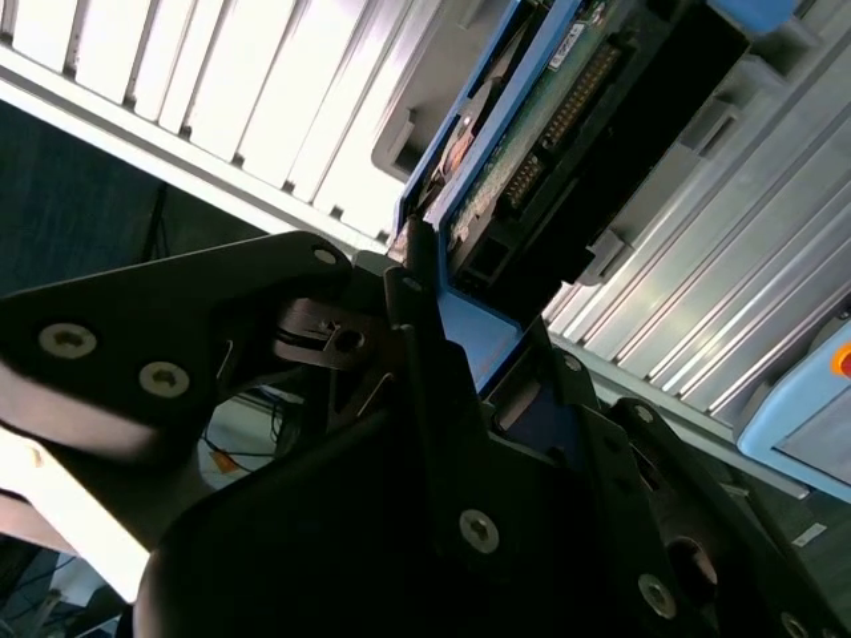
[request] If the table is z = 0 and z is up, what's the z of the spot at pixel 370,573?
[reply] It's 0.348 m up.
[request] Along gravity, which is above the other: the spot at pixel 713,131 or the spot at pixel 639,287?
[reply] It's the spot at pixel 713,131.
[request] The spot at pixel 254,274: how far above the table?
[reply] Its height is 0.298 m.
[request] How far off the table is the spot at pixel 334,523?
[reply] It's 0.343 m up.
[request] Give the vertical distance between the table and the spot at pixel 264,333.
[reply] It's 0.298 m up.
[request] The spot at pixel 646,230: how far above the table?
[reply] It's 0.000 m up.
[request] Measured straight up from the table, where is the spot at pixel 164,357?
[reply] Its height is 0.325 m.
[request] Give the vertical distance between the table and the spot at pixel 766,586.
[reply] It's 0.334 m up.
